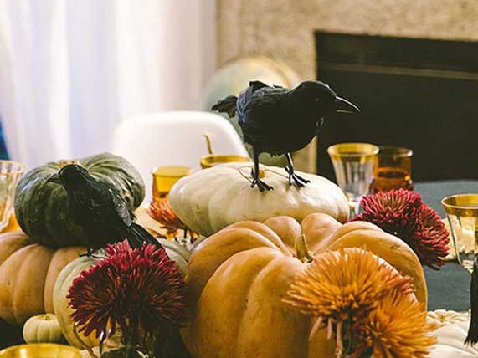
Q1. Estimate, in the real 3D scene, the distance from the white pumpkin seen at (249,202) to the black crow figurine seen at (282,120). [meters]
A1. 0.13 m.

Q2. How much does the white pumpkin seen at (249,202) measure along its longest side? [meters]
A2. 0.22 m.

